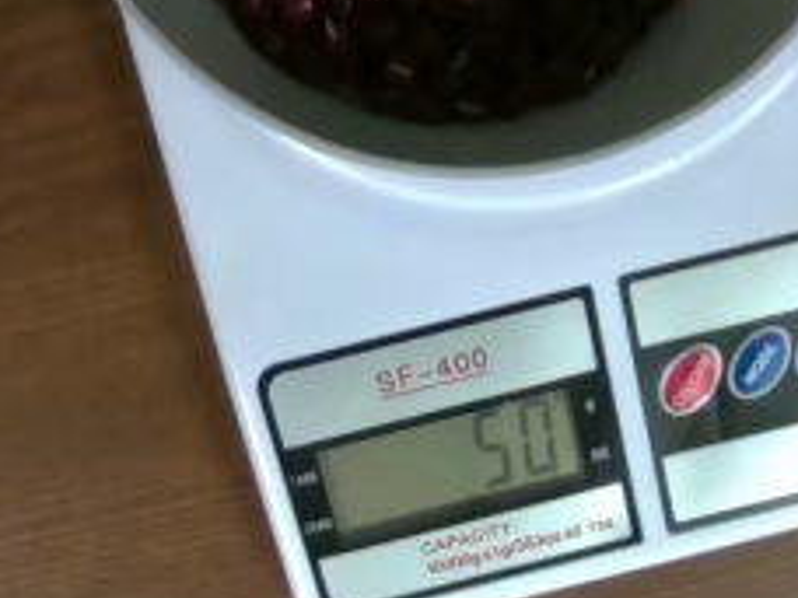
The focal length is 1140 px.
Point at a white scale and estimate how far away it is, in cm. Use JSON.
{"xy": [624, 368], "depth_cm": 22.9}
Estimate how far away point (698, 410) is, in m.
0.232
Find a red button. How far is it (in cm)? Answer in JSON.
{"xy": [694, 368], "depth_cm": 23.0}
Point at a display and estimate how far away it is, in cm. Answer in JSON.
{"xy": [498, 449], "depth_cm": 23.1}
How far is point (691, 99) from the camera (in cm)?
15.7
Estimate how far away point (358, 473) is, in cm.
23.0
